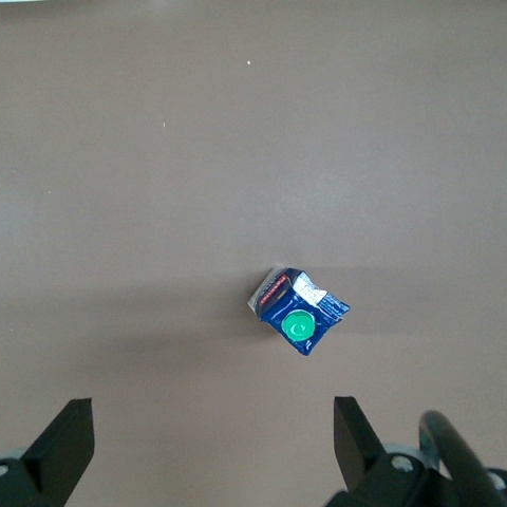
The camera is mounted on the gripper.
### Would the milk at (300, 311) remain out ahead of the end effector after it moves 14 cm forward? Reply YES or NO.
YES

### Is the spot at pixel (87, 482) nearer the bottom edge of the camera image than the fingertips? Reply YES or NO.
YES.

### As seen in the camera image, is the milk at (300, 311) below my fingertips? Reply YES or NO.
NO.

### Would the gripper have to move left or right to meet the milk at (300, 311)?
Right, I think.

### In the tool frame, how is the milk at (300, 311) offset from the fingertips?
Go 7.5 cm to the right, 2.8 cm down and 25.6 cm forward.

